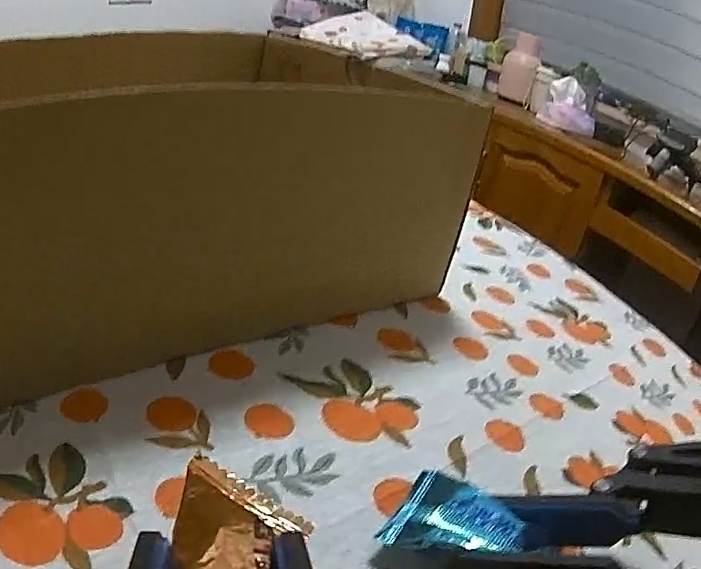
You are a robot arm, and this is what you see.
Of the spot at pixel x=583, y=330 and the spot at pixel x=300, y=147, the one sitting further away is the spot at pixel x=583, y=330.
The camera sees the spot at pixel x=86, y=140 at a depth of 16 cm.
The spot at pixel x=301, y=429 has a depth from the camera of 22 cm.
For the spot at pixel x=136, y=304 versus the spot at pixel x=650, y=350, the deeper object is the spot at pixel x=650, y=350.
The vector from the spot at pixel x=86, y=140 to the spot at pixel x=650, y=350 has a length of 38 cm.
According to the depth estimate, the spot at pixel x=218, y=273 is 23 cm from the camera.
